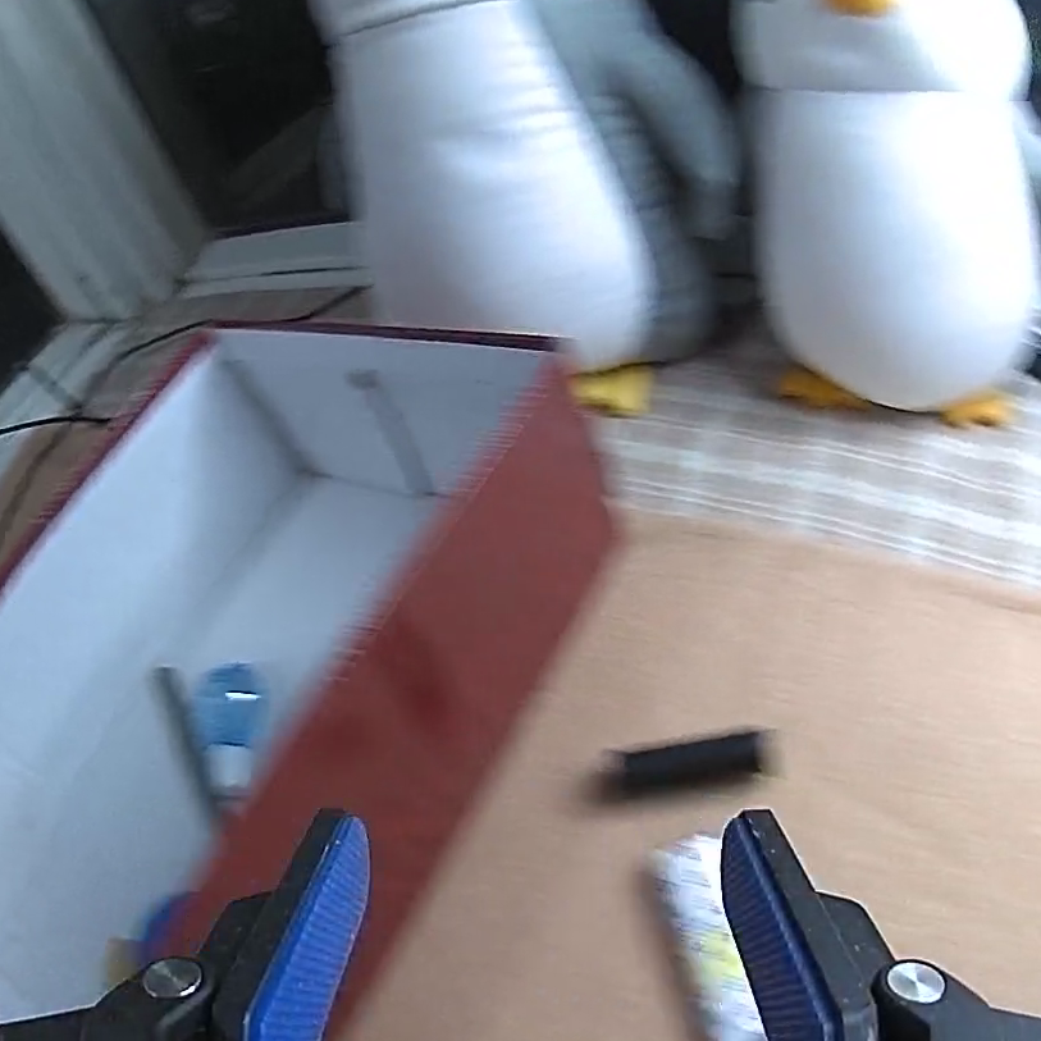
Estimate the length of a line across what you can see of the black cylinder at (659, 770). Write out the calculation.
Real size ≈ 5.7 cm
Opposite edges: (598, 781), (772, 750)
Size in pixels = sqrt((772 - 598)^2 + (781 - 750)^2) = 177 px
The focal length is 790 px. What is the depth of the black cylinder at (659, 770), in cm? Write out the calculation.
Distance = focal length * real size / size in pixels = 790 * 5.7 / 177 = 25.4 cm
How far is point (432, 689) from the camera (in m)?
0.226
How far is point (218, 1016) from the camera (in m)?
0.070
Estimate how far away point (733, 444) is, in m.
0.339
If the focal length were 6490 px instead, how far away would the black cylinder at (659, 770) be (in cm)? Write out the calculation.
Distance = focal length * real size / size in pixels = 6490 * 5.7 / 177 = 209.0 cm
